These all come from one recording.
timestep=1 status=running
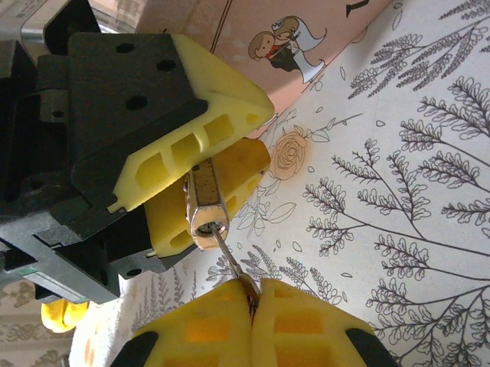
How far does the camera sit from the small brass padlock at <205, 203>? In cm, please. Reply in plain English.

The distance from the camera to the small brass padlock at <205, 203> is 9.1 cm.

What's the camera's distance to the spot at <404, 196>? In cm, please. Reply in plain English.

The spot at <404, 196> appears at a camera distance of 10.3 cm.

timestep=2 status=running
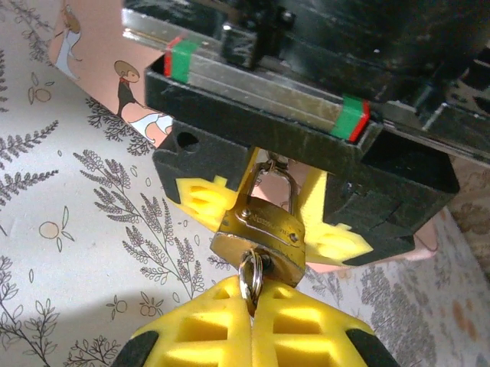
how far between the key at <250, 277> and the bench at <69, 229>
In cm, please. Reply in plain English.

Measured in 3D, the distance from the key at <250, 277> to the bench at <69, 229> is 11.1 cm.

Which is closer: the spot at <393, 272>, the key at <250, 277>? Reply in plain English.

Of the spot at <393, 272> and the key at <250, 277>, the camera is closer to the key at <250, 277>.

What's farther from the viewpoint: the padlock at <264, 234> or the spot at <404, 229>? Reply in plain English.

Seen from the camera, of the padlock at <264, 234> and the spot at <404, 229> the further one is the padlock at <264, 234>.

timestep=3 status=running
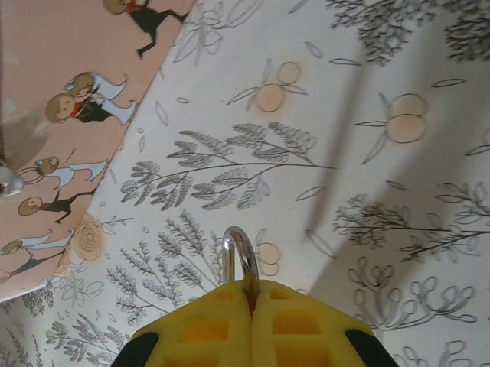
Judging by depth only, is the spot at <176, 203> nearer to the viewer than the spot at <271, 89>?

No.

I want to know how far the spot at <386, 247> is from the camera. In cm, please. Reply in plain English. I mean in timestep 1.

Along the camera's viewing axis, the spot at <386, 247> is 10.4 cm out.

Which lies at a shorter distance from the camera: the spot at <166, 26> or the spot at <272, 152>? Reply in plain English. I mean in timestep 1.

Checking the spot at <166, 26> against the spot at <272, 152>, the one with less depth is the spot at <166, 26>.

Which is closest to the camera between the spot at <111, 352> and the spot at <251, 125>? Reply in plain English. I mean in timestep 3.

Of the spot at <251, 125> and the spot at <111, 352>, the one nearer the lens is the spot at <251, 125>.

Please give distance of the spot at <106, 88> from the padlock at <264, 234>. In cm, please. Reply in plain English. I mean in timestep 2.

The distance separating the spot at <106, 88> and the padlock at <264, 234> is roughly 12.1 cm.

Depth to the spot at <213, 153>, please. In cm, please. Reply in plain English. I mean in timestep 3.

The spot at <213, 153> appears at a camera distance of 12.8 cm.

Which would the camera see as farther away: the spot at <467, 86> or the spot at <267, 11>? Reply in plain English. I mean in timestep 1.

Of the spot at <467, 86> and the spot at <267, 11>, the more remote from the camera is the spot at <267, 11>.

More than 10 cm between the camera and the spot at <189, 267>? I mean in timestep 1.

Yes.

